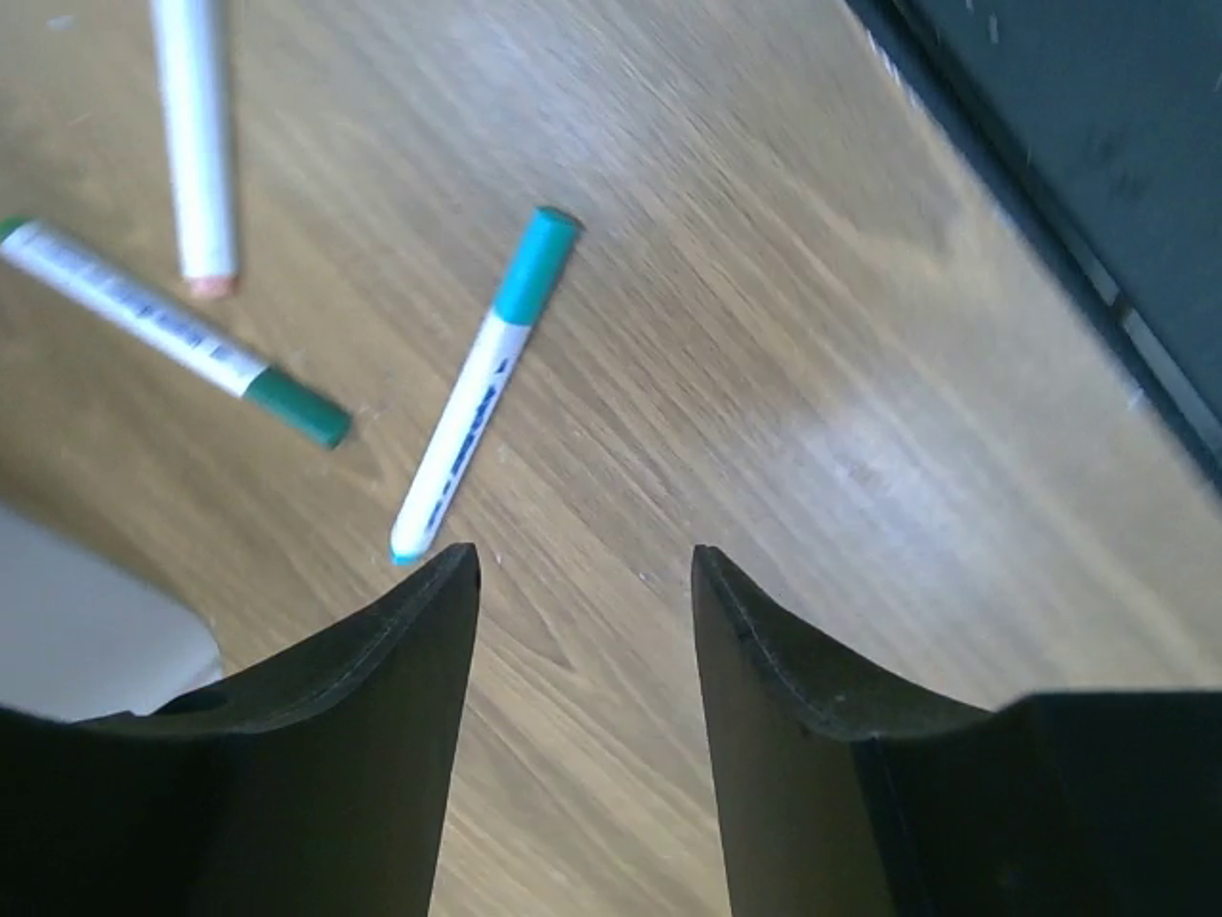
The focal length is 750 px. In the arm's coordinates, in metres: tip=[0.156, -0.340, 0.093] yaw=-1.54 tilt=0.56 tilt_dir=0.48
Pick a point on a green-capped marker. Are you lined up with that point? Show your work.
Green-capped marker: pixel (41, 249)
Spot straight below the gripper: (662, 439)
Error right in the image ≈ -0.192 m
Error up in the image ≈ 0.052 m
Image right, in the arm's axes = (cos(yaw), sin(yaw)) = (cos(-1.54), sin(-1.54)) = (0.031, -1.000)
Image up, in the arm's axes = (-sin(yaw), cos(yaw)) = (1.000, 0.031)
Move = error right × image right + error up × image up = -0.192 × (0.031, -1.000) + 0.052 × (1.000, 0.031) = (0.046, 0.194) m
Goal = tip + move = (0.156, -0.340) + (0.046, 0.194) = (0.202, -0.146) m
Length of the move = √(0.046² + 0.194²) = 0.199 m
Lined up (within 0.02 m)? 0.199 ≥ 0.02, so no
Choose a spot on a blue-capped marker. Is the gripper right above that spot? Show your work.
Blue-capped marker: pixel (537, 266)
Spot straight below the gripper: (662, 439)
Error right in the image ≈ -0.031 m
Error up in the image ≈ 0.050 m
Image right, in the arm's axes = (cos(yaw), sin(yaw)) = (cos(-1.54), sin(-1.54)) = (0.031, -1.000)
Image up, in the arm's axes = (-sin(yaw), cos(yaw)) = (1.000, 0.031)
Move = error right × image right + error up × image up = -0.031 × (0.031, -1.000) + 0.050 × (1.000, 0.031) = (0.049, 0.033) m
Goal = tip + move = (0.156, -0.340) + (0.049, 0.033) = (0.205, -0.307) m
Length of the move = √(0.049² + 0.033²) = 0.059 m
Lined up (within 0.02 m)? 0.059 ≥ 0.02, so no
